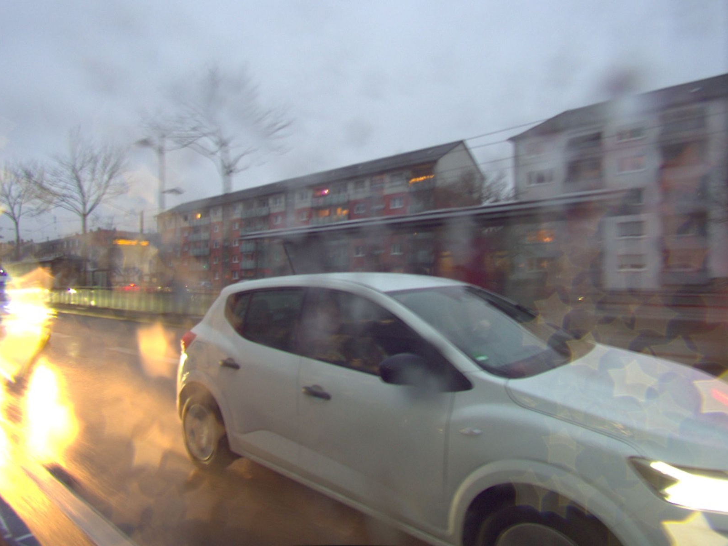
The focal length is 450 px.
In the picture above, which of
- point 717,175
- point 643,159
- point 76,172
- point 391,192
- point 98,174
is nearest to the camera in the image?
point 76,172

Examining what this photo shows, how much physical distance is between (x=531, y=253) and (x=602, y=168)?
38.1m

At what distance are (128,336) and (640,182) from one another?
39.5 m

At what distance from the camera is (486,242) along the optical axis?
28.8 ft

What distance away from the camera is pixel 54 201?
21260mm

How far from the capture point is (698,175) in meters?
34.9

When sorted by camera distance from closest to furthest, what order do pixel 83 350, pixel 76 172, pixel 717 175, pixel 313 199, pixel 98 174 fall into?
pixel 83 350 < pixel 76 172 < pixel 98 174 < pixel 717 175 < pixel 313 199

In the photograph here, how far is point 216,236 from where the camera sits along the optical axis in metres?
76.5

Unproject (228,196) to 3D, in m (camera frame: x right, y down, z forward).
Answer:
(-4.44, -2.41, 14.62)

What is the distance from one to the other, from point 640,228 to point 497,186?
11693 mm

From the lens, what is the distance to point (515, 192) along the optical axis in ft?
145

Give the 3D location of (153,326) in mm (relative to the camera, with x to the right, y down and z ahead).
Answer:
(-6778, 1675, 14325)

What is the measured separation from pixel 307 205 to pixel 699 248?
43319mm

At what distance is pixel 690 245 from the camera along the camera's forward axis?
1380 inches

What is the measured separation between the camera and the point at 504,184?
41067 millimetres

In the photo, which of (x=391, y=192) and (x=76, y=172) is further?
(x=391, y=192)

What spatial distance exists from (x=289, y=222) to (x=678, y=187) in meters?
45.4

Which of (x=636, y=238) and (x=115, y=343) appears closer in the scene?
(x=115, y=343)

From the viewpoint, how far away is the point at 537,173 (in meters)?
43.1

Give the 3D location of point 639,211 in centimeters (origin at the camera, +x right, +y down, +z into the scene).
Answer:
(492, -106, 831)

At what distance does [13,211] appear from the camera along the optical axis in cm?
3160

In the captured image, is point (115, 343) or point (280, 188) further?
point (280, 188)

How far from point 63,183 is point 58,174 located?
205 cm
